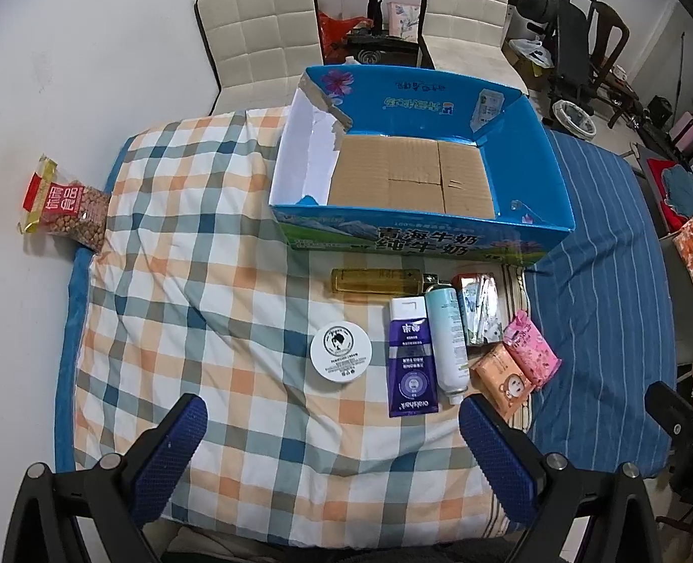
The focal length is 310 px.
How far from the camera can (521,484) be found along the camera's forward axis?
0.059 metres

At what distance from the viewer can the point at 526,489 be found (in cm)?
5.6

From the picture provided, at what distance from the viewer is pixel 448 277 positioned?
354 millimetres

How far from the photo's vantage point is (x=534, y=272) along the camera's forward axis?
356 millimetres

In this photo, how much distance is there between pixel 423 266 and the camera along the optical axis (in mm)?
359
